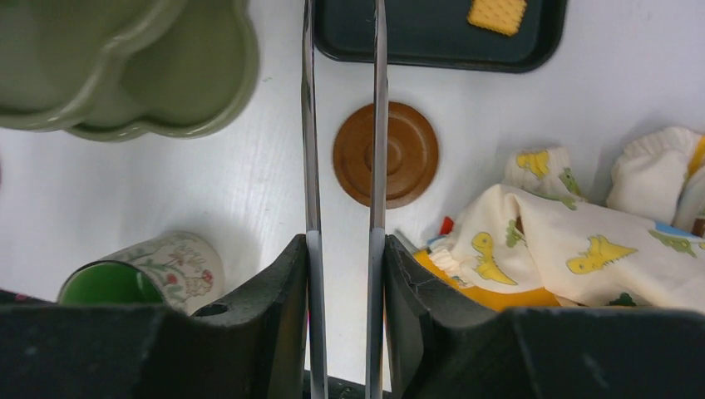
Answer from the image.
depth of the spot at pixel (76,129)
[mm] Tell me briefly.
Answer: Maybe 380 mm.
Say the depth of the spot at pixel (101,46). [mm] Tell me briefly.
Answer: 242 mm, roughly.
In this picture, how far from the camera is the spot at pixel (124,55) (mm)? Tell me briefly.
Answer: 248 mm, roughly.
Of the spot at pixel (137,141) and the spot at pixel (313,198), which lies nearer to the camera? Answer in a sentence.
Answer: The spot at pixel (313,198) is nearer the lens.
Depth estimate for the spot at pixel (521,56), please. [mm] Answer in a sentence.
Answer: The camera is 354 mm from the spot at pixel (521,56).
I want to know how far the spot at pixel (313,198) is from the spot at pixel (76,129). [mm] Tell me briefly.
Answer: Roughly 380 mm in a straight line.
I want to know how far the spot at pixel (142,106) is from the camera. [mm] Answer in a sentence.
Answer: That's 380 mm.
